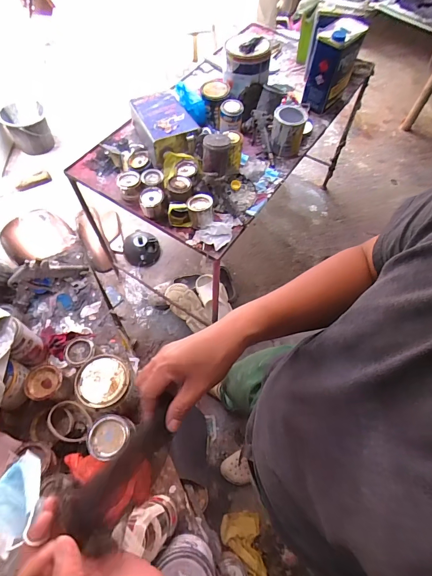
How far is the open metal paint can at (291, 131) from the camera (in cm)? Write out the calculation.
Edges: (292, 104), (283, 158)
True size ≈ 18.8 cm
Size in pixels = √((292 - 283)² + (158 - 104)²) = 55 px
Focal length ≈ 330 px
Depth = focal length · true size / size in pixels = 330 · 18.8 / 55 = 112.8 cm
